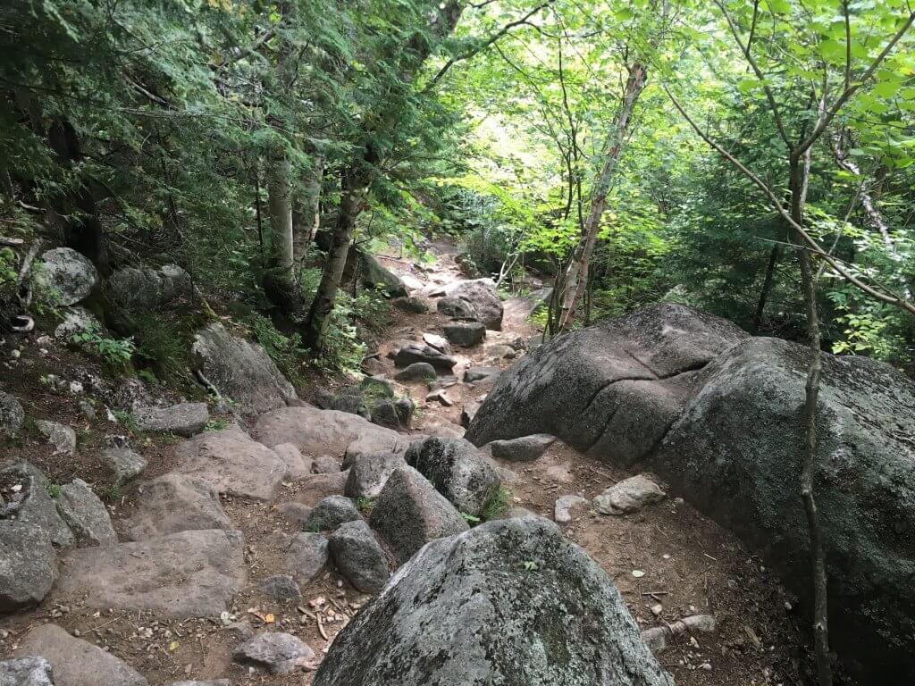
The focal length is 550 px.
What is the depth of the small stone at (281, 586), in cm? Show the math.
Endpoints: (260, 588), (300, 588)
True size ≈ 29.9 cm
Size in the image = 300 - 260 = 40 px
Depth = focal length · true size / size in the image = 550 · 29.9 / 40 = 411.1 cm
